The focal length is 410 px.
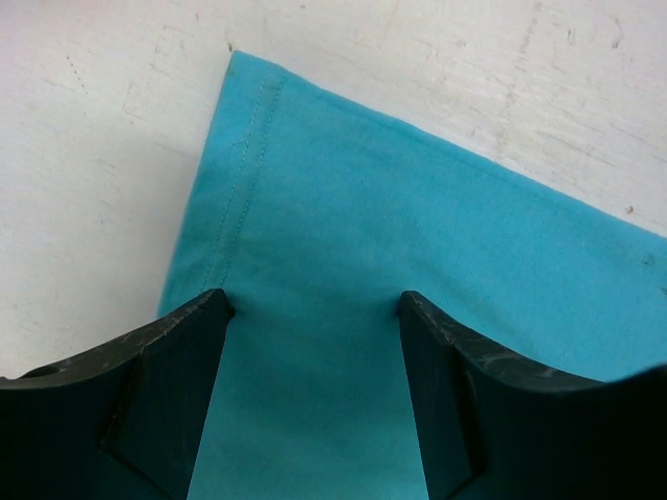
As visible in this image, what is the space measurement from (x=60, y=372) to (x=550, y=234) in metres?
0.16

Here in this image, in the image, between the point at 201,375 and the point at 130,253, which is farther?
the point at 130,253

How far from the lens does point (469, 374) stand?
77 millimetres

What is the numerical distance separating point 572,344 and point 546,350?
0.033 ft

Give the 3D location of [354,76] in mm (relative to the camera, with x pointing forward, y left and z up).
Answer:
(153, -11, 67)

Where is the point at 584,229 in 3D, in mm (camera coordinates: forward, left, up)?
(153, -98, 9)

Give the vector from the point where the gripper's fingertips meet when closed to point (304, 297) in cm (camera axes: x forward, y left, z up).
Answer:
(0.4, 0.2, 0.0)

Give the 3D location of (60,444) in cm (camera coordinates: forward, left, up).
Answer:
(6.0, 3.9, -2.8)

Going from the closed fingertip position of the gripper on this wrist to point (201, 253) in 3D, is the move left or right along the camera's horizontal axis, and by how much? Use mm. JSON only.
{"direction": "left", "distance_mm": 41}

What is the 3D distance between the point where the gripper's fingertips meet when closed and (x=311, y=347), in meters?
0.02

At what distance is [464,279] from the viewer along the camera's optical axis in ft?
0.51

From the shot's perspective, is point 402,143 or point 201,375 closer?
point 201,375

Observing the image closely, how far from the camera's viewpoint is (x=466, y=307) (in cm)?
15.5

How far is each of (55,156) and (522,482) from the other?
6.91 inches

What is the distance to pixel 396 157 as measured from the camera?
0.15m

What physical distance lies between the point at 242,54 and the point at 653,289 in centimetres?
17.8

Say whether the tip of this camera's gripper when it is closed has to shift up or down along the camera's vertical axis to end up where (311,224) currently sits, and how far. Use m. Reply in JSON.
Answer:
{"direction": "up", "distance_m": 0.028}

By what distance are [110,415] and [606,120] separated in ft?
0.60

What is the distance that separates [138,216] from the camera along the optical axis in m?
0.15

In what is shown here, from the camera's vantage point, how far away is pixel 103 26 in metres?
0.15

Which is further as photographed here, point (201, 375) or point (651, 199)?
point (651, 199)

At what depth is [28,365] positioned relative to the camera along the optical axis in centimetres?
15.2

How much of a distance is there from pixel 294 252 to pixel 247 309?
0.03 m

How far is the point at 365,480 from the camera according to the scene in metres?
0.15

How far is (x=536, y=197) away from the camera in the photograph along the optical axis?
0.15 m
